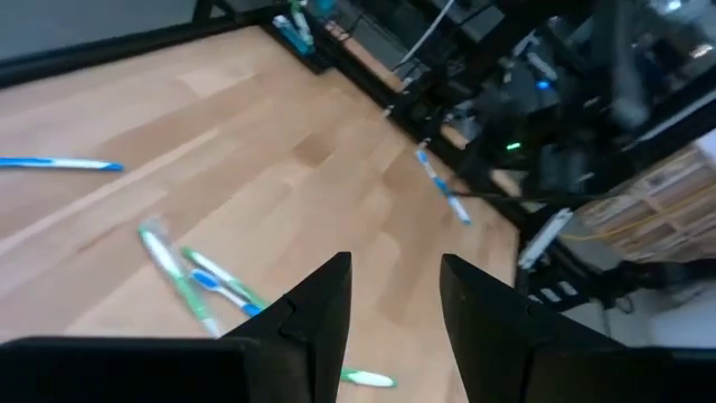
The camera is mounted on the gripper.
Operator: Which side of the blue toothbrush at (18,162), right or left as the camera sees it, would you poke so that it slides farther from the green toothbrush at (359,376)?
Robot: right
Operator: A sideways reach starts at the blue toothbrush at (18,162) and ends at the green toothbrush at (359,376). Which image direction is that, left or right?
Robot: right
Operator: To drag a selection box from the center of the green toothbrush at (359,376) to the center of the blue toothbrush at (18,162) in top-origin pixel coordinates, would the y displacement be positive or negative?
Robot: negative
